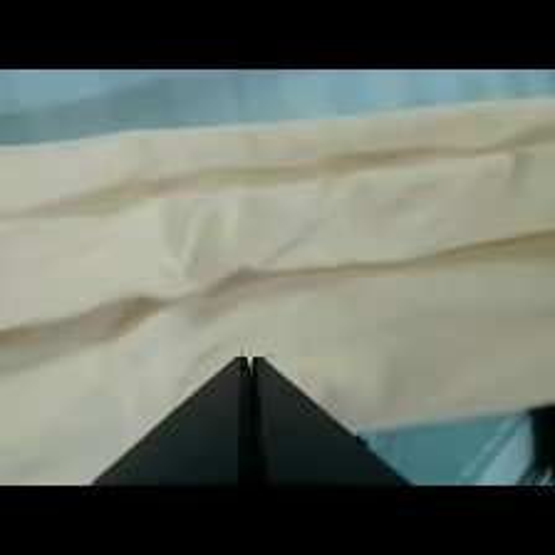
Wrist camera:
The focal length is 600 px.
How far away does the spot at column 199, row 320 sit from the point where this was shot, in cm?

It's 32.1 centimetres away.

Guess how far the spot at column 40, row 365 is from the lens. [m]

The camera is 0.267 metres from the spot at column 40, row 365.

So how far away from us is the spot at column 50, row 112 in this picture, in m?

Around 0.270 metres.

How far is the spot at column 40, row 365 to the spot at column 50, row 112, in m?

Around 0.114 metres.

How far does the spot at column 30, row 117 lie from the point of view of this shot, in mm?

264 millimetres from the camera.

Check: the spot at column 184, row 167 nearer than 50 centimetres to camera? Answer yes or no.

yes

